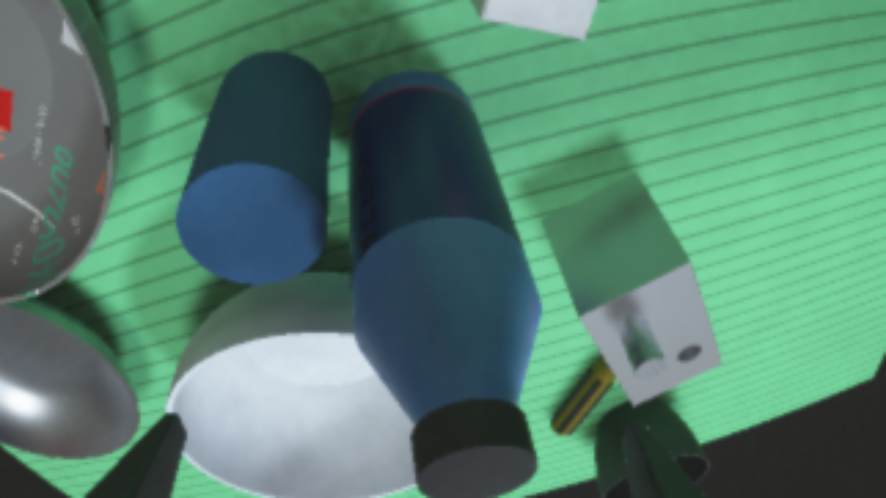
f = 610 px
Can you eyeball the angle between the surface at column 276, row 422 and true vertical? 33 degrees
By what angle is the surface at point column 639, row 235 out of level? 90 degrees
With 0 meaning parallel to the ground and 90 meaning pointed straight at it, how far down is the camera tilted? 48 degrees
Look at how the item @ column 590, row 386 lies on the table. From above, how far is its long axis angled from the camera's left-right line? 72 degrees
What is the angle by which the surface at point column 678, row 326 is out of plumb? 90 degrees
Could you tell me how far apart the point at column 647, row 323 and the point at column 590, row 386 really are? 14 centimetres
